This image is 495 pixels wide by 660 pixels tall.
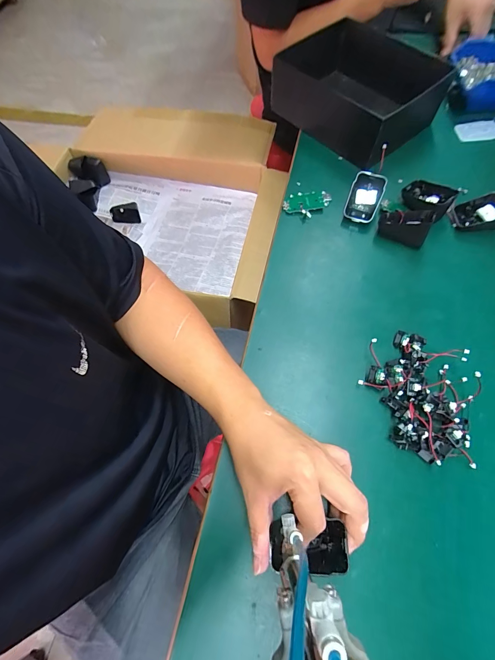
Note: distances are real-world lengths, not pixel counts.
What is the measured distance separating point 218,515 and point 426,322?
34.2 cm

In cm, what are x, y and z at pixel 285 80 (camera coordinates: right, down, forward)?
(6.2, -40.4, 50.1)

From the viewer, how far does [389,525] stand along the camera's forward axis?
1.033ft

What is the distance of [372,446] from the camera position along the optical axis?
34.7 cm

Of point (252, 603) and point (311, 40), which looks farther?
point (311, 40)

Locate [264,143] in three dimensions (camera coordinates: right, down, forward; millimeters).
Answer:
(43, -475, 788)

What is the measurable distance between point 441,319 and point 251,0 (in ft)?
2.056

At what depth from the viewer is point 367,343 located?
39.2 centimetres

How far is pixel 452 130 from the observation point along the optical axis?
0.527 metres

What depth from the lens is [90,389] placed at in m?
0.294

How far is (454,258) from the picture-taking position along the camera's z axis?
1.417 ft

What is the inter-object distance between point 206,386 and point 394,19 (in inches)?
31.16

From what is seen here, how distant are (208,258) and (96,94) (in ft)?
4.956

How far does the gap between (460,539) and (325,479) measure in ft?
0.534

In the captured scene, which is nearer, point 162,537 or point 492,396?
point 492,396

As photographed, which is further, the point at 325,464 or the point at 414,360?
the point at 414,360

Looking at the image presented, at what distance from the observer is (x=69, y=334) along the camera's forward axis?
0.272 meters

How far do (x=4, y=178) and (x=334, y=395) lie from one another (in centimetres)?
36.7

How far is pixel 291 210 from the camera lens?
1.571 feet

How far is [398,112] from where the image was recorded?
1.445 ft

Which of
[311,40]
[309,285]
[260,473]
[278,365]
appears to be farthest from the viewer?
[311,40]

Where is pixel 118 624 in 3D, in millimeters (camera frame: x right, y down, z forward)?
(-155, 354, 371)

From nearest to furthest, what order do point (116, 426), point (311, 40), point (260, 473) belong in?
1. point (260, 473)
2. point (116, 426)
3. point (311, 40)
